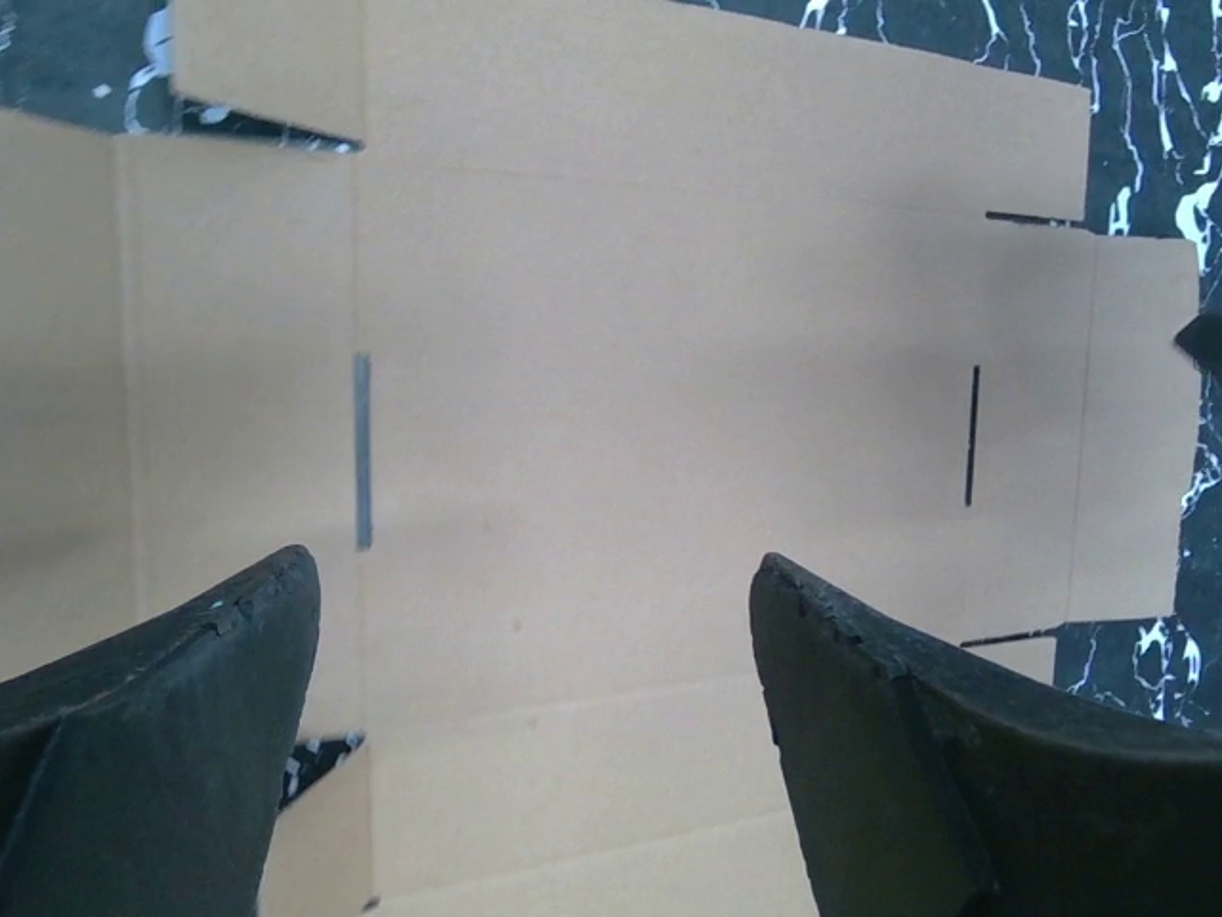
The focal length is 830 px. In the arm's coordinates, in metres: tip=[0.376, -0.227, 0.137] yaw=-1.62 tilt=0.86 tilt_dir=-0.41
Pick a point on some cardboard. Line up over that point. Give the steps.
Cardboard: at (680, 291)
Going straight down, the gripper lands at: (388, 491)
Offset right in the picture ≈ 0.103 m
Offset up in the picture ≈ 0.066 m
Picture right, in the arm's axes = (cos(yaw), sin(yaw)) = (cos(-1.62), sin(-1.62)) = (-0.049, -0.999)
Picture up, in the arm's axes = (-sin(yaw), cos(yaw)) = (0.999, -0.049)
Move = offset right × picture right + offset up × picture up = 0.103 × (-0.049, -0.999) + 0.066 × (0.999, -0.049) = (0.061, -0.106) m
New position = tip + move = (0.376, -0.227) + (0.061, -0.106) = (0.437, -0.333) m
Distance to move = √(0.061² + (-0.106)²) = 0.122 m
Lined up before moving (within 0.02 m)? 0.122 ≥ 0.02, so no
